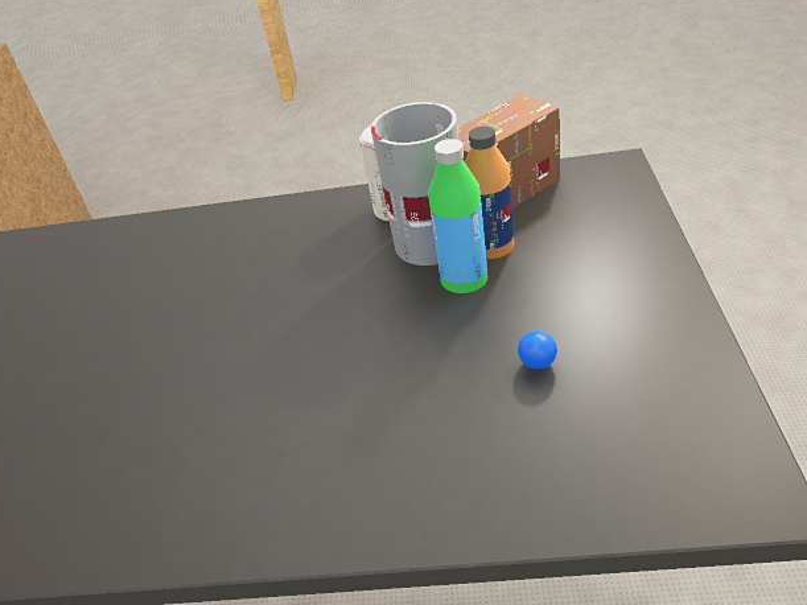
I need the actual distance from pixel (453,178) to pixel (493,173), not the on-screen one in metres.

0.08

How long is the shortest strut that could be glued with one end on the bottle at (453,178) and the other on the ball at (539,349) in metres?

0.12

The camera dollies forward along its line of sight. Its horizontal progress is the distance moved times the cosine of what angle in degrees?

41

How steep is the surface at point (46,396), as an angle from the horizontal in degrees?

0

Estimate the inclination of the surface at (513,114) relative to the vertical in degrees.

90

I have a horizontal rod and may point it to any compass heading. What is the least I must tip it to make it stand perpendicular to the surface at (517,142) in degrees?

0

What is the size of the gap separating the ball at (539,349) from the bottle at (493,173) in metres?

0.17

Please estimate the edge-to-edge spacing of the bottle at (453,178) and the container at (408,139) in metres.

0.01

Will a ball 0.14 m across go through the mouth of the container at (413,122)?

No.

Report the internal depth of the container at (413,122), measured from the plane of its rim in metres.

0.17

